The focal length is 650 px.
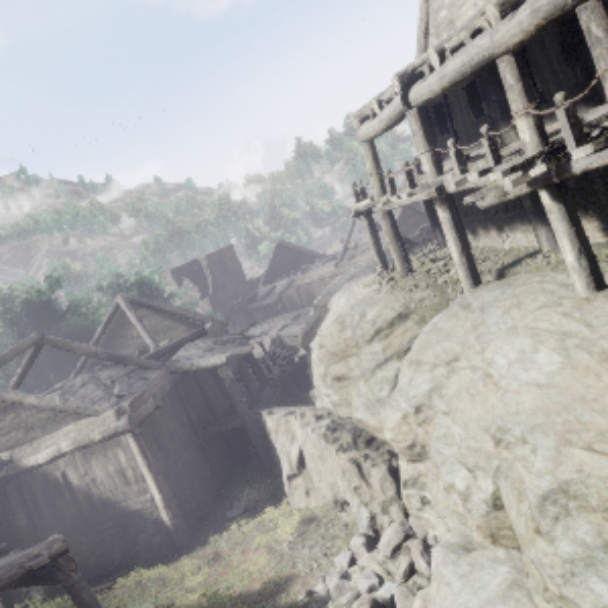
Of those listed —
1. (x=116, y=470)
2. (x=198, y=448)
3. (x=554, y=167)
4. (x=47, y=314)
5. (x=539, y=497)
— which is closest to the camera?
(x=539, y=497)

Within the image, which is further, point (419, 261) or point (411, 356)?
point (419, 261)

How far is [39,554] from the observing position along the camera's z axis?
13.2 meters

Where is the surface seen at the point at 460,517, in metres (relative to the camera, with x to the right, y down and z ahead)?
(2.58, 3.63, 12.26)

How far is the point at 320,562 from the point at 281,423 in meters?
5.79

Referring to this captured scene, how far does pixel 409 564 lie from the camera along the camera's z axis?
44.8 feet

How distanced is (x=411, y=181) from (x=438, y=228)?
6.07 metres

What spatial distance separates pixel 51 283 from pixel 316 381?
2625cm

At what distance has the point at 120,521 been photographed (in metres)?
21.0

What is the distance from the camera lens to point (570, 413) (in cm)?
1012

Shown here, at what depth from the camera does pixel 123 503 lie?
20900 millimetres

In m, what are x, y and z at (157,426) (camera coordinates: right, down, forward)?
(-5.24, 4.19, 22.67)

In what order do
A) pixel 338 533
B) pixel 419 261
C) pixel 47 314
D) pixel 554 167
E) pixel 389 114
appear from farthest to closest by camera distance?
pixel 47 314 → pixel 419 261 → pixel 338 533 → pixel 389 114 → pixel 554 167

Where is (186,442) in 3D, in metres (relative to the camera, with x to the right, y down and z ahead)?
(-4.56, 5.07, 24.45)

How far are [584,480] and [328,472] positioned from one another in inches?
342

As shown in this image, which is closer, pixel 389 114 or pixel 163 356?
pixel 389 114

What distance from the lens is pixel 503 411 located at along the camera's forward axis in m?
11.1

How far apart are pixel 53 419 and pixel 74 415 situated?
0.74 m

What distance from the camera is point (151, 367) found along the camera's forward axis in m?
25.1

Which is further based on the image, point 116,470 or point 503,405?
point 116,470

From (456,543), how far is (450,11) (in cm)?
1278

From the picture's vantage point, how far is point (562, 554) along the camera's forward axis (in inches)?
360

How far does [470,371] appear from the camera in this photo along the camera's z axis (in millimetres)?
13294
